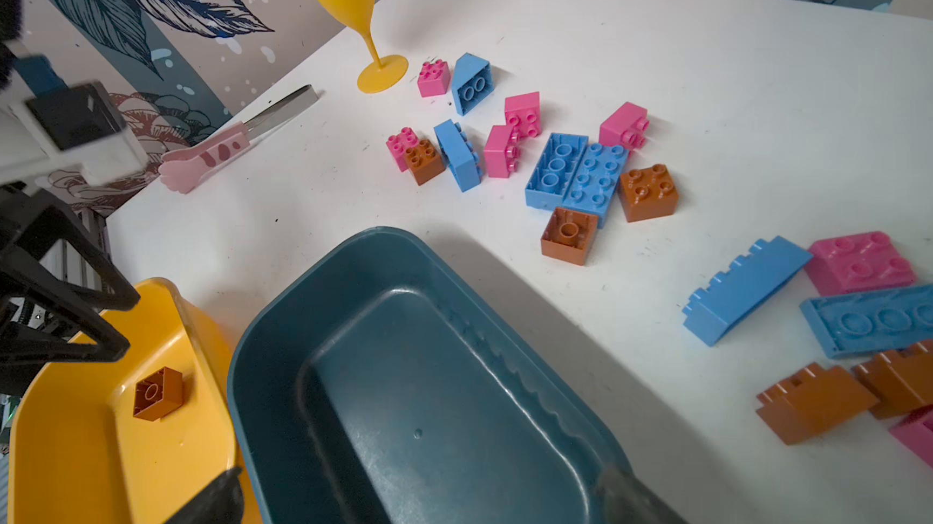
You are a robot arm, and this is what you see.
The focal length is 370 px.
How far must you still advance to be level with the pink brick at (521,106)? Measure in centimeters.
30.6
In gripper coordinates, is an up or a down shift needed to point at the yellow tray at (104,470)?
down
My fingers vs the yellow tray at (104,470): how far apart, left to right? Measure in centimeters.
left by 27.3
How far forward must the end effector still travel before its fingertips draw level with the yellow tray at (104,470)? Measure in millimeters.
151
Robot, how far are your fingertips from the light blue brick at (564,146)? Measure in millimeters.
293
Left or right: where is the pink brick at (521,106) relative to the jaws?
right
